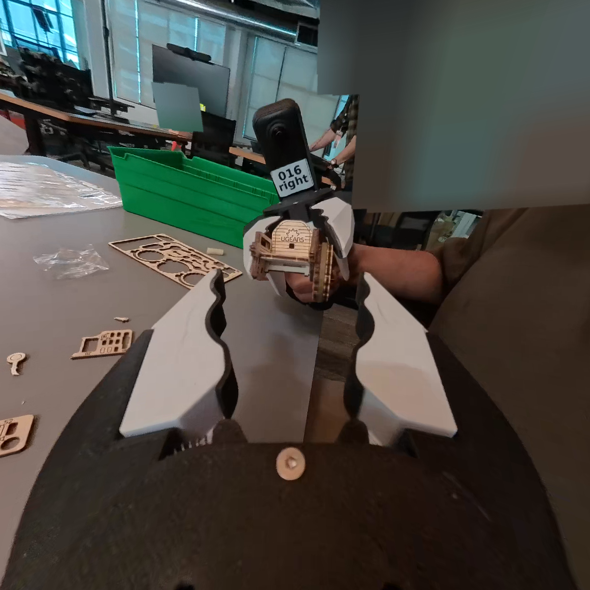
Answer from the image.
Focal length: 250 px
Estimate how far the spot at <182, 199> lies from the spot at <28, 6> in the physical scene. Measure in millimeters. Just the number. 7660
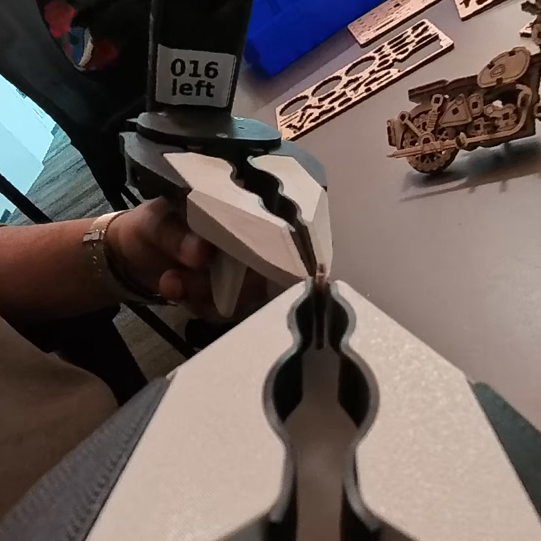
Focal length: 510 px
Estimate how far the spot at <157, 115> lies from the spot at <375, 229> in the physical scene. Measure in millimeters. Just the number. 134
